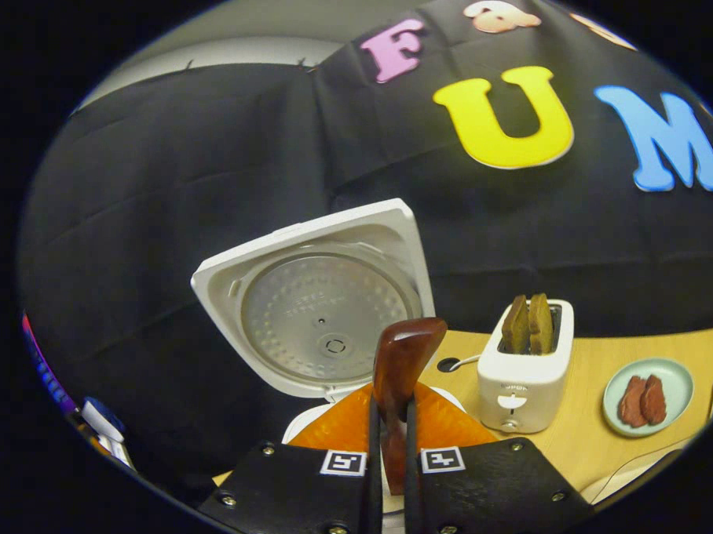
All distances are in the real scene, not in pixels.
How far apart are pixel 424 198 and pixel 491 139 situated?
0.264 metres

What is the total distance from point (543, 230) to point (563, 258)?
87 mm

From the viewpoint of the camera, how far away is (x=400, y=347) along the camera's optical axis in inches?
3.50

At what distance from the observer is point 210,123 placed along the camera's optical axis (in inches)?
24.76

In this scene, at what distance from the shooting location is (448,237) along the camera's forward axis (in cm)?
63.4

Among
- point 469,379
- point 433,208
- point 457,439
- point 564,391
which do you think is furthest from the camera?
point 433,208

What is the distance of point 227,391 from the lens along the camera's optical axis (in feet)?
2.351

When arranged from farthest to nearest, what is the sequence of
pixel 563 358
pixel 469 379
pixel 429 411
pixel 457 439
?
pixel 469 379 → pixel 563 358 → pixel 429 411 → pixel 457 439

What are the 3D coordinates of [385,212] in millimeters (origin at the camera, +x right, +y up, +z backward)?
(22, 48, -191)

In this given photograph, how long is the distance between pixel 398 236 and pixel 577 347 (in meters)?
0.500

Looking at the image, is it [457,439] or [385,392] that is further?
[385,392]

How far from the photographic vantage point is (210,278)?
0.651 ft

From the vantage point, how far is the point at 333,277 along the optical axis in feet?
0.723

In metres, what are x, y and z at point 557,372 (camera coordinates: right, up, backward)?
(0.218, -0.134, -0.187)

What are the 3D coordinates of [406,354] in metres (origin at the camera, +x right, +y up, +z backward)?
(0.019, -0.038, -0.090)

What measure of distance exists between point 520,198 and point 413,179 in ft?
0.992

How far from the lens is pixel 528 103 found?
0.346m

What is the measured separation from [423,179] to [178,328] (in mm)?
902

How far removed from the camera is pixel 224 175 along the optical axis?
2.273ft

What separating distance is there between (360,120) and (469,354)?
0.868 m

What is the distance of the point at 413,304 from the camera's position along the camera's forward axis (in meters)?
0.224

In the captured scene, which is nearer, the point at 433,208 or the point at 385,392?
the point at 385,392

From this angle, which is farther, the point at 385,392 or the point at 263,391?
the point at 263,391
